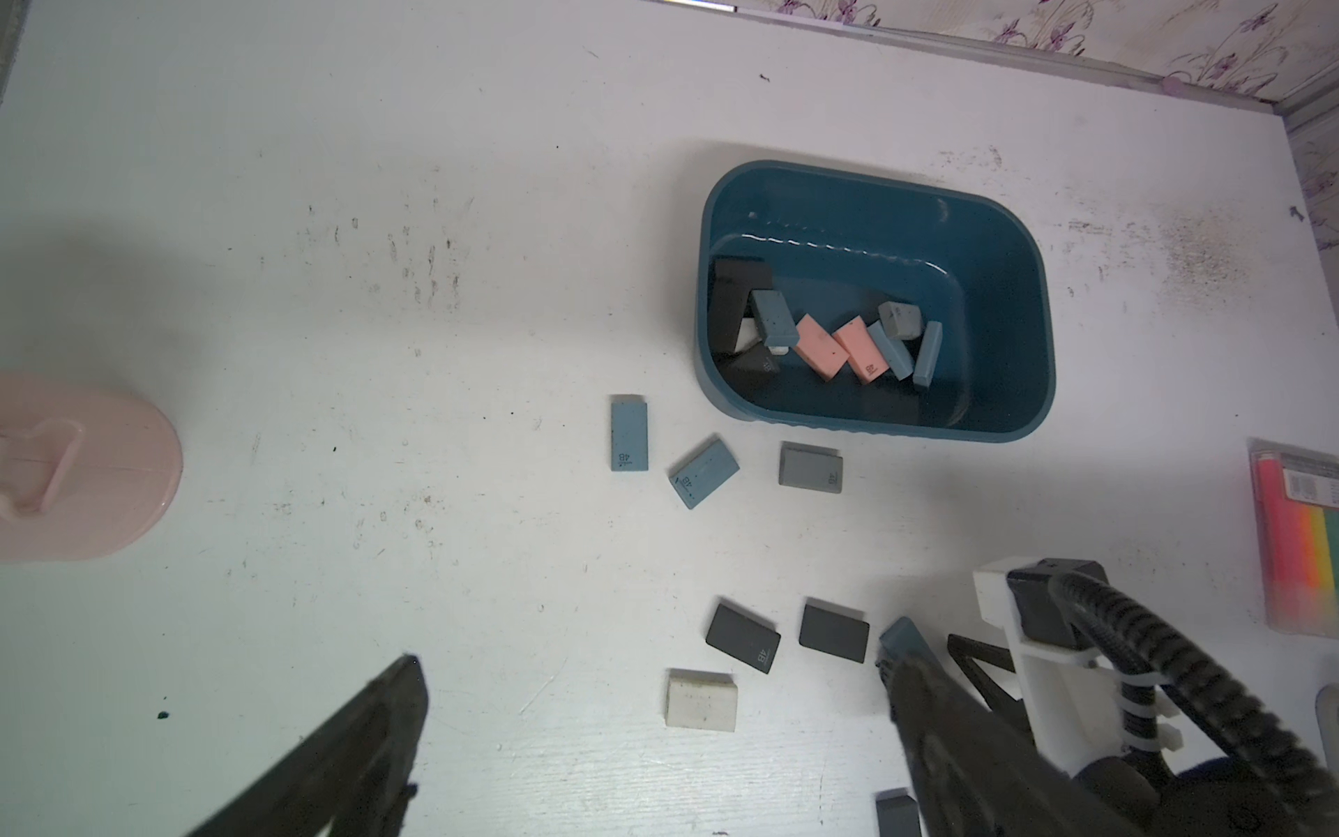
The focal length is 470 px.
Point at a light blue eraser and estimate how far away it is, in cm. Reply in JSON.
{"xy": [932, 341], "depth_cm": 35.0}
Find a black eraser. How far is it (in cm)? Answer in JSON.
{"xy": [736, 635], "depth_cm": 30.7}
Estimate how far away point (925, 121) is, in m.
0.42
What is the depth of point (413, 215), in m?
0.34
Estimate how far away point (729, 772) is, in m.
0.30
